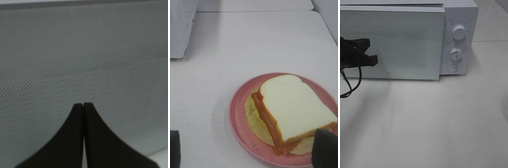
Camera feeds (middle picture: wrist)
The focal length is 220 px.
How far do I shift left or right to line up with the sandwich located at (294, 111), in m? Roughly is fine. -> 0.09 m to the right.
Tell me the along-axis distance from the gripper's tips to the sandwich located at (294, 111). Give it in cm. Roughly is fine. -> Around 23 cm.
